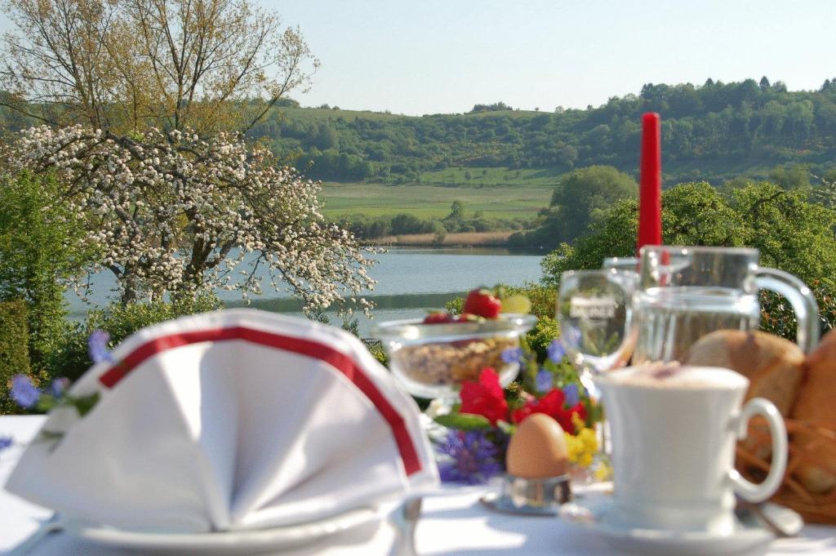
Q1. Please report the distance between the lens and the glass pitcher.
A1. 101.5 centimeters

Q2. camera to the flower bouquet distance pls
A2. 107.6 centimeters

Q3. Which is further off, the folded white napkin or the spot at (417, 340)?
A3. The spot at (417, 340)

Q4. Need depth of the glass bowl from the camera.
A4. 114.9 centimeters

